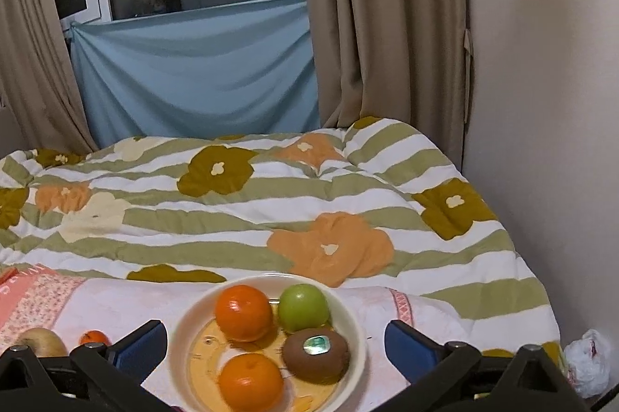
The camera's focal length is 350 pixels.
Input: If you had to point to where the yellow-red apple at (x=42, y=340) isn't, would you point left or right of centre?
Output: Right
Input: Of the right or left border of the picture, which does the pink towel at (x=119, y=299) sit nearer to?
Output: Left
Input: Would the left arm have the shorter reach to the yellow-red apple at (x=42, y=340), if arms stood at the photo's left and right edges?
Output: Yes
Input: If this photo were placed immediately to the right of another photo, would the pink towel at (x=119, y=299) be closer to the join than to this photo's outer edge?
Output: Yes
